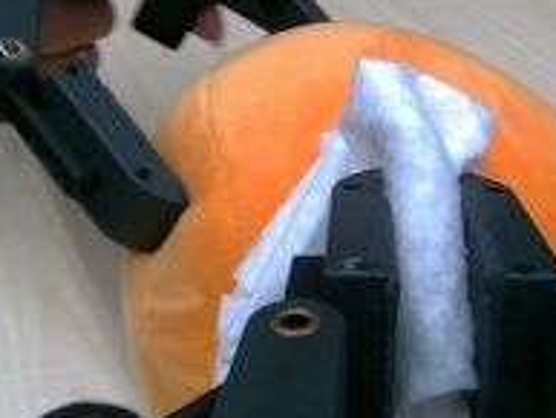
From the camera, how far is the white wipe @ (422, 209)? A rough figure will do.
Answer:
approx. 9cm
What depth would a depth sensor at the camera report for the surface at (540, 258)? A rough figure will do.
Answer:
approx. 7cm
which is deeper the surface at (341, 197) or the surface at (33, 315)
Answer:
the surface at (33, 315)
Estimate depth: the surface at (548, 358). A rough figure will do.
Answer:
approx. 7cm
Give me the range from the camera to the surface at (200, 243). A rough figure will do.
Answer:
approx. 11cm
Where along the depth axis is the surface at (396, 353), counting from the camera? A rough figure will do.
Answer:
approx. 8cm
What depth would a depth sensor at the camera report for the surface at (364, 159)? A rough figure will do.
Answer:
approx. 11cm
